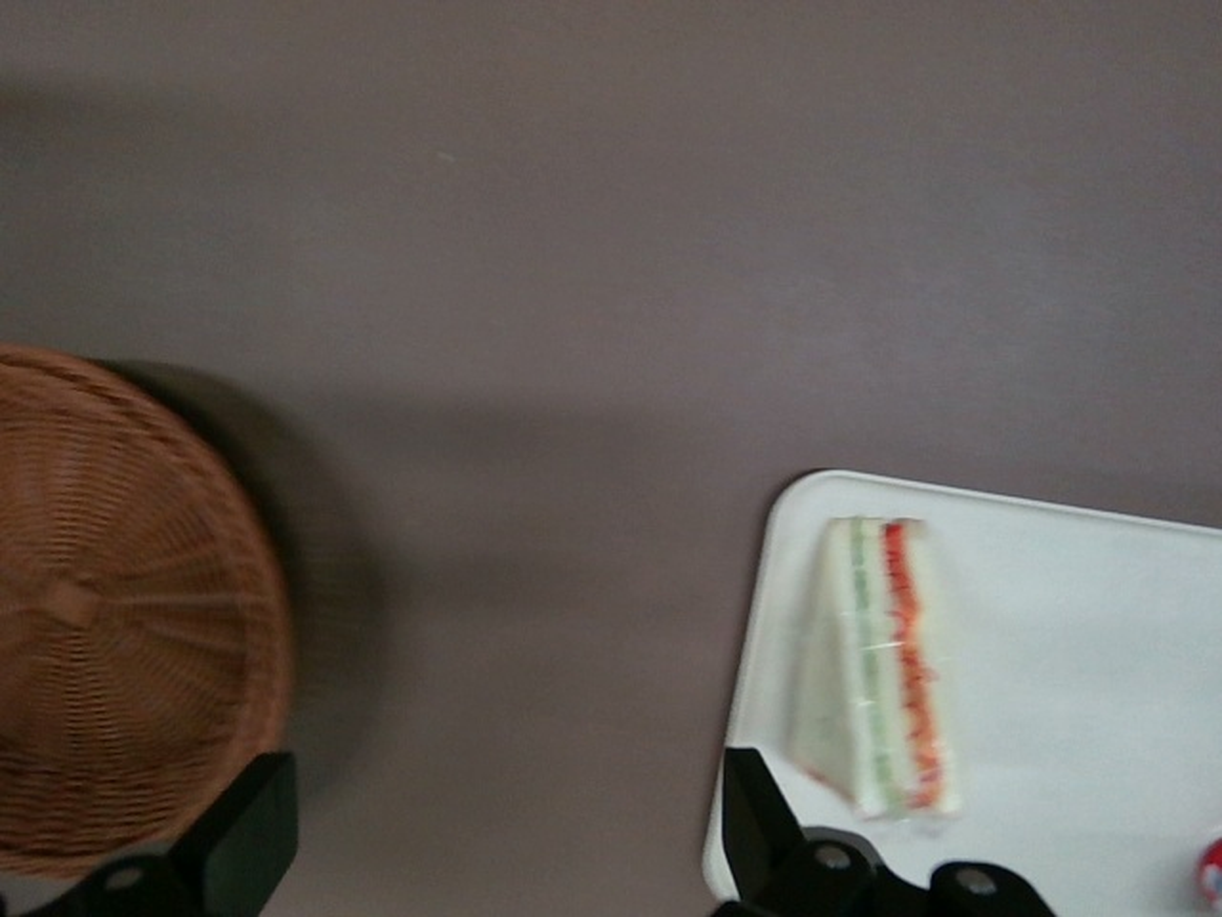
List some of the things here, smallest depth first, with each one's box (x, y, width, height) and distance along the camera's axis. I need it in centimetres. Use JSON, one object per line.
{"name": "white tray", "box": [727, 472, 495, 445], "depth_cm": 39.5}
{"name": "brown wicker basket", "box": [0, 346, 292, 531], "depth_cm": 43.1}

